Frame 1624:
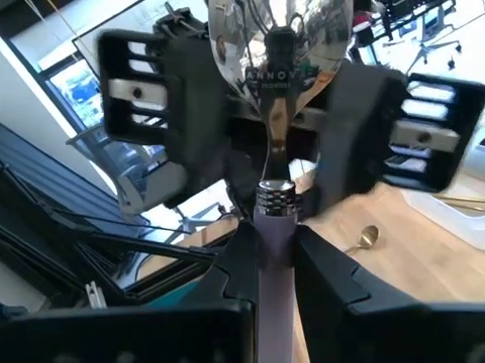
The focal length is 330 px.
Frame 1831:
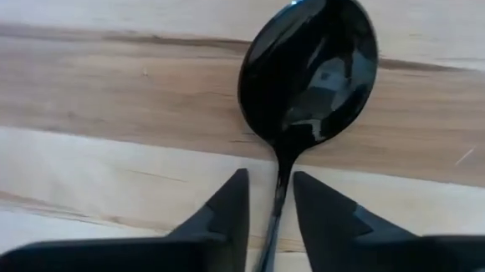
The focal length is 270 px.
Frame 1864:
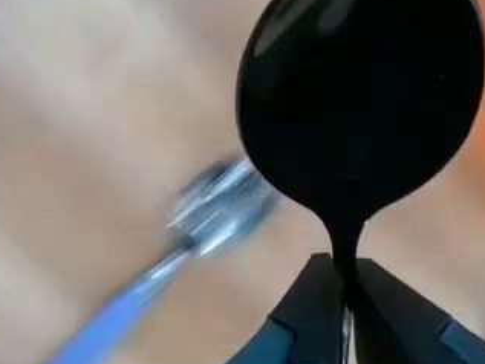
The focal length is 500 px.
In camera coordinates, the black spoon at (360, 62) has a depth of 0.09 meters.
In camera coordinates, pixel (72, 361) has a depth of 0.23 meters.
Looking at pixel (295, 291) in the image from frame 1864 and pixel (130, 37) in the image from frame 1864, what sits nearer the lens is pixel (295, 291) in the image from frame 1864.
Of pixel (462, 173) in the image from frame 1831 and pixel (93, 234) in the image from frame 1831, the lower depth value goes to pixel (462, 173) in the image from frame 1831.
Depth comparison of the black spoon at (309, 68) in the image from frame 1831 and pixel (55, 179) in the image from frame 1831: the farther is pixel (55, 179) in the image from frame 1831.
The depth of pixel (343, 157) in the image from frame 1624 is 0.15 meters.
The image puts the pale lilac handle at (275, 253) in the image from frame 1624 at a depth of 0.10 meters.
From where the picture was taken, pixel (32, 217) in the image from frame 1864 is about 0.22 meters away.
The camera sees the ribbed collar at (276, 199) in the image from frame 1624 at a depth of 0.10 meters.
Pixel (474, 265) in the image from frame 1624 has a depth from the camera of 0.41 meters.
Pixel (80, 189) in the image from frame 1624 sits 3.01 meters from the camera.
